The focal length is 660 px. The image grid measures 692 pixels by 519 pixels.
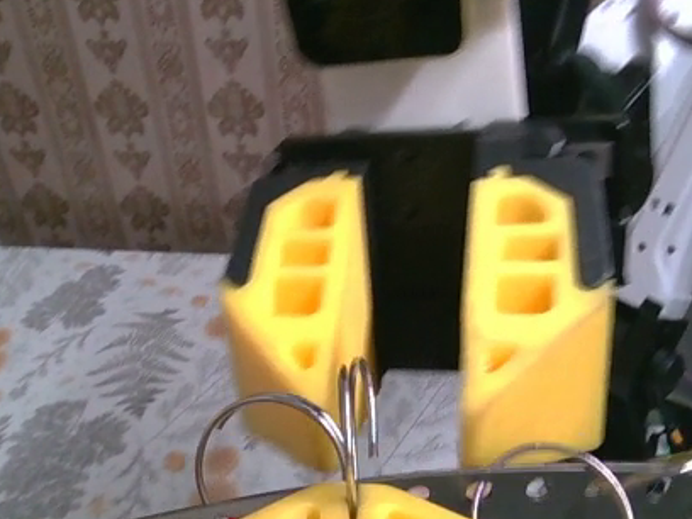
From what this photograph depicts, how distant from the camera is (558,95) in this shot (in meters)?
0.255

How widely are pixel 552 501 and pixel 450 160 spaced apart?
0.083 metres

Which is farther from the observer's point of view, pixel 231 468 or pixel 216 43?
pixel 216 43

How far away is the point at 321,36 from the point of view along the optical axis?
156 mm

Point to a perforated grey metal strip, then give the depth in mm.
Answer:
(558,487), 115 mm

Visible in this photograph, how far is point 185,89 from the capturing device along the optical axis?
76.2 cm

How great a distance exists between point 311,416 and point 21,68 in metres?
0.807

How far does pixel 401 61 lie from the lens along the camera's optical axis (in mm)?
165

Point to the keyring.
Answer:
(358, 412)

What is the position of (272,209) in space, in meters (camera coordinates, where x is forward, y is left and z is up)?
(0.146, 0.016, 0.011)

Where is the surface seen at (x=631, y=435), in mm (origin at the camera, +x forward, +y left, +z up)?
(502, -218, -134)

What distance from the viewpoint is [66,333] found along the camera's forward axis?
27.05 inches

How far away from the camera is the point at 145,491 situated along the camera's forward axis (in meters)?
0.518

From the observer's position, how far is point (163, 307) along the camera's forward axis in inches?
28.27

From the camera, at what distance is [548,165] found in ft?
0.474

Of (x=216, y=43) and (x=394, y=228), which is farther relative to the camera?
(x=216, y=43)

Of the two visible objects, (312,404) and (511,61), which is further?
(511,61)

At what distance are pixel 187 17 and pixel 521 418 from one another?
0.700 metres

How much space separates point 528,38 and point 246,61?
562 mm
